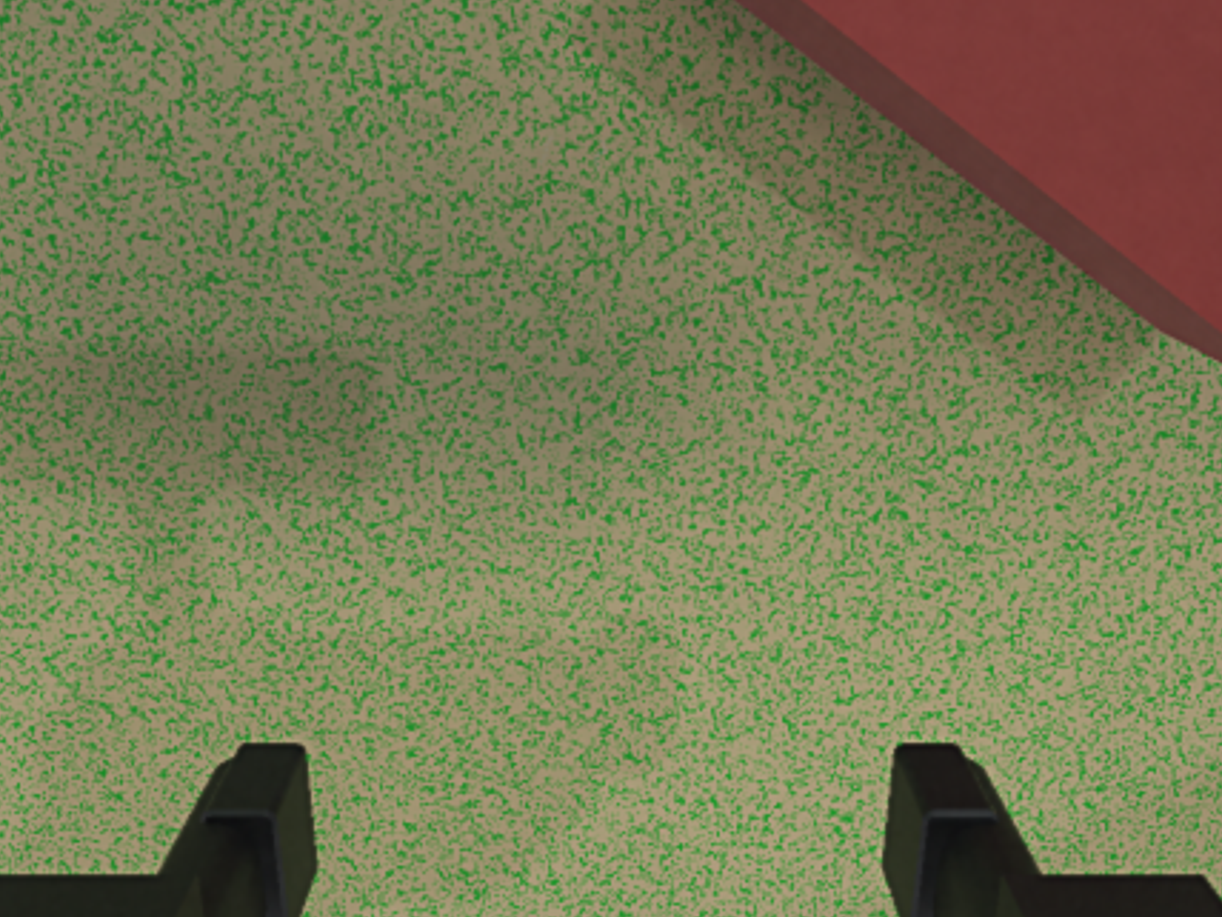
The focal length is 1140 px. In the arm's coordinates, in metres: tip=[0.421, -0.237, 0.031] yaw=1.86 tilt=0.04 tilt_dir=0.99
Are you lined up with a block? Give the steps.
Block: at (1194, 144)
Spot straight below the gripper: (588, 496)
Gap right in the image: about 0.089 m
Gap up in the image: about 0.080 m
Image right, in the arm's axes = (cos(yaw), sin(yaw)) = (cos(1.86), sin(1.86)) = (-0.285, 0.958)
Image up, in the arm's axes = (-sin(yaw), cos(yaw)) = (-0.958, -0.285)
Move = gap right * image right + gap up * image up = 0.089 * (-0.285, 0.958) + 0.080 * (-0.958, -0.285) = (-0.102, 0.062) m
Target = tip + move = (0.421, -0.237) + (-0.102, 0.062) = (0.319, -0.175) m
Distance to move = sqrt((-0.102)^2 + 0.062^2) = 0.119 m
Lined up (within 0.02 m)? 0.119 >= 0.02, so no
